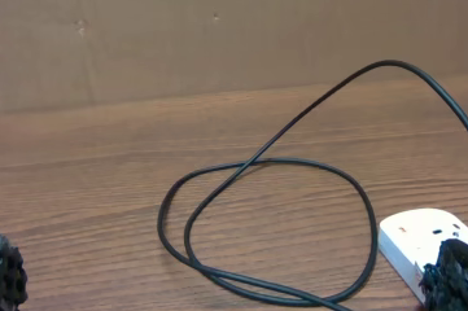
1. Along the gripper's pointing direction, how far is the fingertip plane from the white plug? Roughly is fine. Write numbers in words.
Eighteen centimetres
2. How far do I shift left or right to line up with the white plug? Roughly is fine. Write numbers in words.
Right by fourteen centimetres
